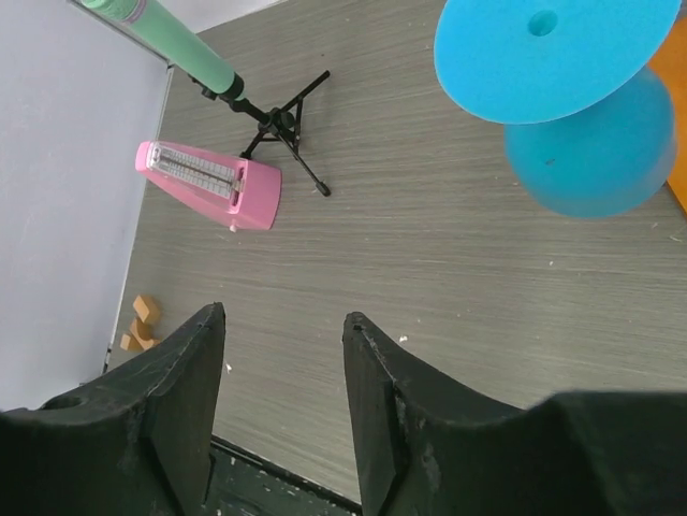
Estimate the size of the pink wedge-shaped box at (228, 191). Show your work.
Physical size ≈ 20.1 cm
Edge pixels: (138, 171), (278, 203)
Size in the image = √((278 - 138)² + (203 - 171)²) = 144 px
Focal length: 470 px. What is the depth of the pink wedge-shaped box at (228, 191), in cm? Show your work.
Depth = focal length × physical size / size in the image = 470 × 20.1 / 144 = 65.6 cm
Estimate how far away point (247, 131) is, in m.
0.765
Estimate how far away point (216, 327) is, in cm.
13.1
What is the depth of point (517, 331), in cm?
45.4
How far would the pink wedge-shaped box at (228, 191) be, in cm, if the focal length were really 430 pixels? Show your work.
Depth = focal length × physical size / size in the image = 430 × 20.1 / 144 = 60.0 cm
